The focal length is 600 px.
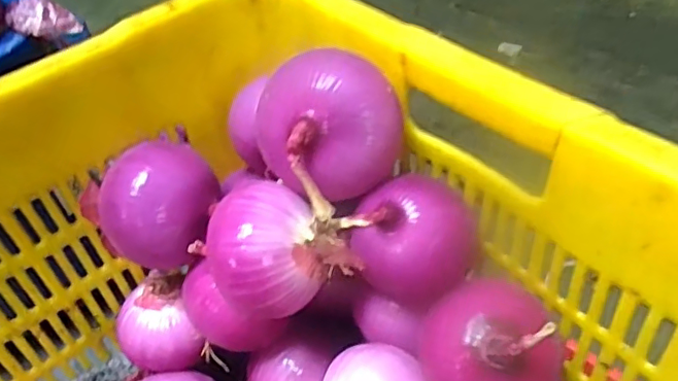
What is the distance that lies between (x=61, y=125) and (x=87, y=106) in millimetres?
20

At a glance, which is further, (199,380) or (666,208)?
(199,380)

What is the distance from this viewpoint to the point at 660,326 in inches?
11.37

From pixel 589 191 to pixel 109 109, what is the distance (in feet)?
1.01

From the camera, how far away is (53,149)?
394mm

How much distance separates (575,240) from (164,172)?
255 mm

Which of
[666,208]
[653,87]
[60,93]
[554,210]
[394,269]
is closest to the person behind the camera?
[666,208]

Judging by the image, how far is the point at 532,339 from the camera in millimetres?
286

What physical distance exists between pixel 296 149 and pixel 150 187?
0.395 ft

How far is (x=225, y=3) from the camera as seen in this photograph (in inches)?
16.63

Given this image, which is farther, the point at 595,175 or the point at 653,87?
the point at 653,87

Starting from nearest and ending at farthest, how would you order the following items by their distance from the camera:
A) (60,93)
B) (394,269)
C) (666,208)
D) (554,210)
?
1. (666,208)
2. (554,210)
3. (394,269)
4. (60,93)

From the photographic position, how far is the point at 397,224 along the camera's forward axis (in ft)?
1.09

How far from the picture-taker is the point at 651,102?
224.1cm

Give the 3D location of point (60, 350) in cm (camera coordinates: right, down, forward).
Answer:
(-21.7, 12.5, 46.5)

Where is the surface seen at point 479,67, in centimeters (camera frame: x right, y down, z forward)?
(7.6, -6.7, 32.4)

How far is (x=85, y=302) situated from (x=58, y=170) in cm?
11.8

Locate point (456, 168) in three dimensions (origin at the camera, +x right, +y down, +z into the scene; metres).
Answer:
(0.072, -0.014, 0.364)

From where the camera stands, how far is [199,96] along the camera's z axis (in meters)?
0.45

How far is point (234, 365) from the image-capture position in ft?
1.52

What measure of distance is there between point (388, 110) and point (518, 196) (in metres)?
0.09

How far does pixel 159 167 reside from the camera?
0.40 metres

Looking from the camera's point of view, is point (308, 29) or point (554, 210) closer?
point (554, 210)
